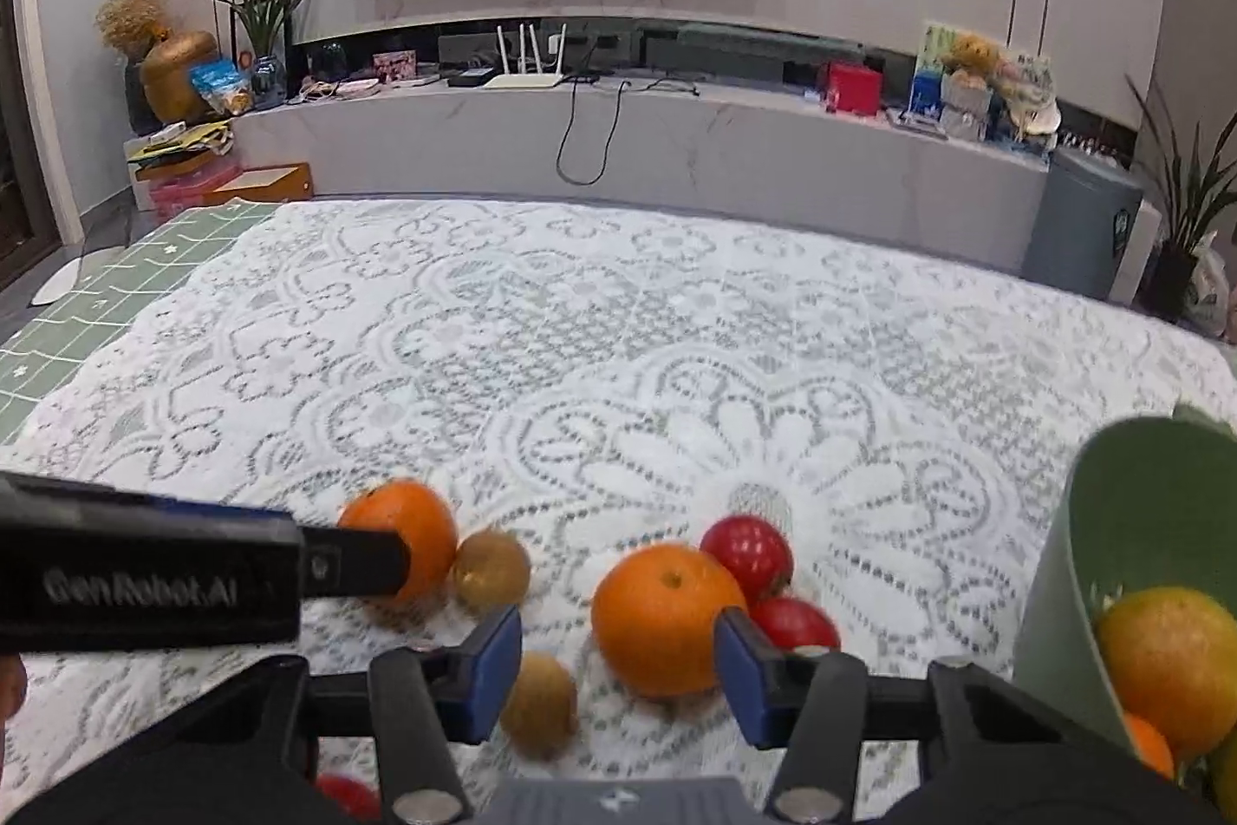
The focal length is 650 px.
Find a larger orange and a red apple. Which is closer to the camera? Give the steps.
Larger orange: pixel (655, 608), depth ~ 18.1 cm
Red apple: pixel (747, 546), depth ~ 21.1 cm
Compare the depths: 18.1 < 21.1
Closer: larger orange
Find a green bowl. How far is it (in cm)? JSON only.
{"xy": [1161, 498], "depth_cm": 18.7}
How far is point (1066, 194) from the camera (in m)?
1.153
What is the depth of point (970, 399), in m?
0.320
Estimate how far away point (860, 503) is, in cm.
26.1
